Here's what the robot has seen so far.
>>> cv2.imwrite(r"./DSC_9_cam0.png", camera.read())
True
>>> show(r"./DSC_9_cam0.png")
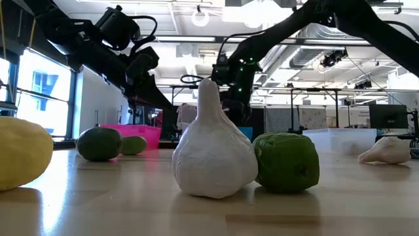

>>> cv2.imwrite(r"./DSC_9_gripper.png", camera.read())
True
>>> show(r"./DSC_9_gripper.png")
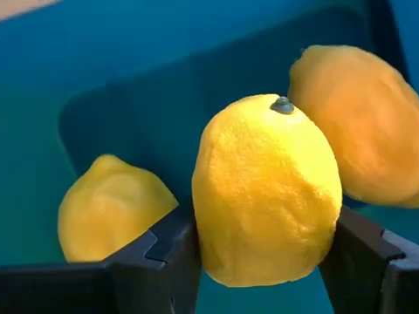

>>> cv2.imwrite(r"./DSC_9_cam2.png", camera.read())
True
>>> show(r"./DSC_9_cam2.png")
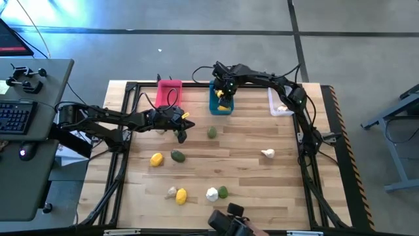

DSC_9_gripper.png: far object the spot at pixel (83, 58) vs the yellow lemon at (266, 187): The spot at pixel (83, 58).
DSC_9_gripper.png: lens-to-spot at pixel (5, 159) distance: 12 cm.
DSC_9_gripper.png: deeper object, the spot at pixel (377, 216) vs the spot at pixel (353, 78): The spot at pixel (377, 216).
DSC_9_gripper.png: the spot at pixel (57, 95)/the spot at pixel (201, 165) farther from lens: The spot at pixel (57, 95).
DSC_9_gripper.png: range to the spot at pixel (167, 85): 15 cm.
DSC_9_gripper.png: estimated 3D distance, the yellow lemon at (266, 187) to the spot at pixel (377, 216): 9 cm.
